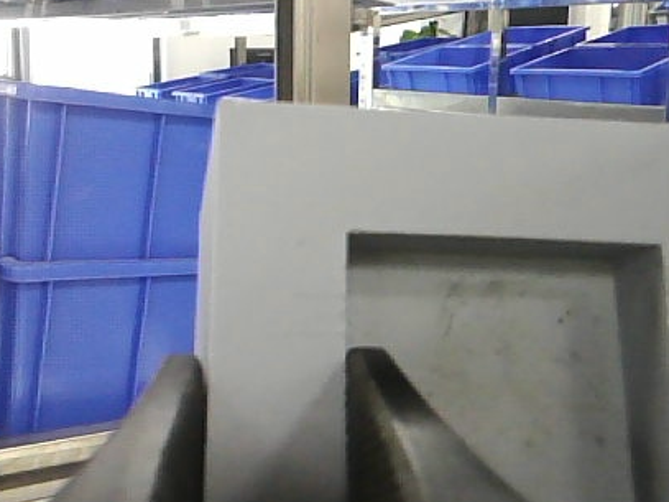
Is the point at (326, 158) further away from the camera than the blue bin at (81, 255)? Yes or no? No
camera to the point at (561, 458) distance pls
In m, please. 0.138 metres
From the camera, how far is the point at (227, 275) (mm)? 120 millimetres
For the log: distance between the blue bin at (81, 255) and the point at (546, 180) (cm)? 68.4 centimetres
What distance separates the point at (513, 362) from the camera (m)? 0.139 metres
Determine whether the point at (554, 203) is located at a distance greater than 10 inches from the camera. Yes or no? No
